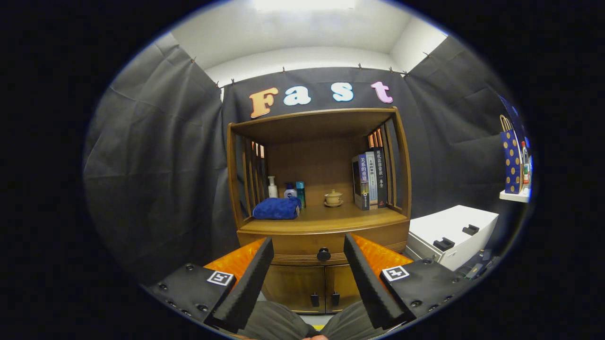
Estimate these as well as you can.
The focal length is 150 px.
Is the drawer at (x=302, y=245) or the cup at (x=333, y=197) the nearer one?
It looks like the drawer is nearer.

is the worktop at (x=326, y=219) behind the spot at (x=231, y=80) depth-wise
No

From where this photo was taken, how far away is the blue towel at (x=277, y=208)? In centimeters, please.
Looks like 58.5 cm.

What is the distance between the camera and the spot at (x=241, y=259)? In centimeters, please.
Approximately 9.4 cm.

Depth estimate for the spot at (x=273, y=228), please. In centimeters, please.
The depth is 47.8 cm.

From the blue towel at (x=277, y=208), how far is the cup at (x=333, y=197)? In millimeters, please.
271 mm

